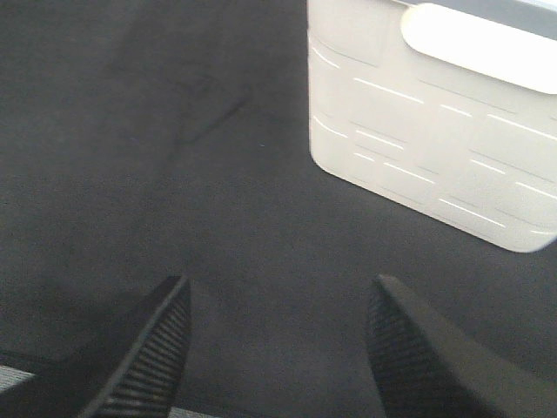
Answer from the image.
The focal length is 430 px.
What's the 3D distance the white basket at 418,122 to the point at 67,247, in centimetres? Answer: 29.6 centimeters
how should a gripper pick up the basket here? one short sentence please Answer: pinch one of its side walls near the top rim and lift slowly so it doesn't tip.
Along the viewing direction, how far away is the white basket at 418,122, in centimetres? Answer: 28.4 centimeters
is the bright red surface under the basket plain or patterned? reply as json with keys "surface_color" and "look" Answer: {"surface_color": "black or dark grey, not bright red", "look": "mostly plain"}
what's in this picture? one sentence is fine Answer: a cream-white plastic basket with slots in its sides sits on a dark surface at the upper right, with two blurry dark gripper fingers at the bottom.
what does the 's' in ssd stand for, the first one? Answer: solid, as in solid-state drive
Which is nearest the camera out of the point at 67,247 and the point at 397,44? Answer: the point at 397,44
